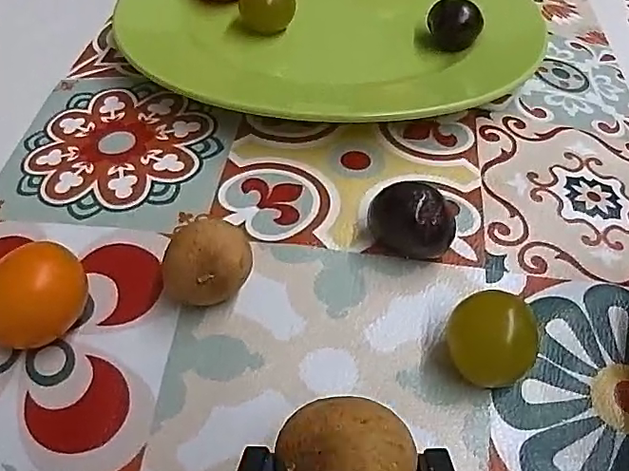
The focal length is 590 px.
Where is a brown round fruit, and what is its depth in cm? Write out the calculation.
Location: (346, 461)
Opposite edges: (277, 465), (416, 465)
Apparent size = 416 - 277 = 139 px
Real size ≈ 2.7 cm
Depth = focal length × real size / apparent size = 590 × 2.7 / 139 = 11.5 cm
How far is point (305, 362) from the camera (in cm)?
17.7
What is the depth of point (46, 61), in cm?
25.8
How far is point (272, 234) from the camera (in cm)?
20.3
